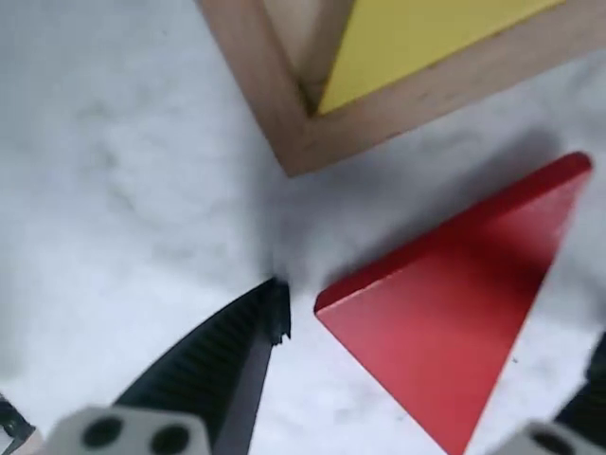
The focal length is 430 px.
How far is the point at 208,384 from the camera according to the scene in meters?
0.09

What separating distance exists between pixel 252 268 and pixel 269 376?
4.5 cm

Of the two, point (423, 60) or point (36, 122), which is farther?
point (36, 122)

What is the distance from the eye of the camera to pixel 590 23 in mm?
83

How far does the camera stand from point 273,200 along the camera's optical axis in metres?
0.12

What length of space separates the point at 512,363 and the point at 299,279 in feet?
0.23

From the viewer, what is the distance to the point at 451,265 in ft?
0.38

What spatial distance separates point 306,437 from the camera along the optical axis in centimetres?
16.3

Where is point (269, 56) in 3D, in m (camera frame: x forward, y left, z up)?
(0.091, 0.006, 0.035)

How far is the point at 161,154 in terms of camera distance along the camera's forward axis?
4.40 inches

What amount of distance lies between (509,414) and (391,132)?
4.28 inches

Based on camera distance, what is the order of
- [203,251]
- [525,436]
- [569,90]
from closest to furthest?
1. [525,436]
2. [569,90]
3. [203,251]

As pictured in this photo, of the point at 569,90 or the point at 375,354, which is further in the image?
the point at 375,354

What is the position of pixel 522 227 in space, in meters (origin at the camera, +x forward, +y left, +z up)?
(0.106, -0.055, -0.002)

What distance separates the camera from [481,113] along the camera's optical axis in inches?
3.88

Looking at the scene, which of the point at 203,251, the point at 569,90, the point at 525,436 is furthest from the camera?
the point at 203,251

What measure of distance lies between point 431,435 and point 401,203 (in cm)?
8.9

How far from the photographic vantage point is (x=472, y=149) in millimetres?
103

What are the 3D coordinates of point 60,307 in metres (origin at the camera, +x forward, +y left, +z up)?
(0.142, 0.078, -0.028)

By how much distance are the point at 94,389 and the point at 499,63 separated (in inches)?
6.55

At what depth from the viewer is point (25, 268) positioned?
0.442ft

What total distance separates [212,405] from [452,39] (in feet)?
0.28

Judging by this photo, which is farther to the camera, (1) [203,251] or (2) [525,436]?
(1) [203,251]
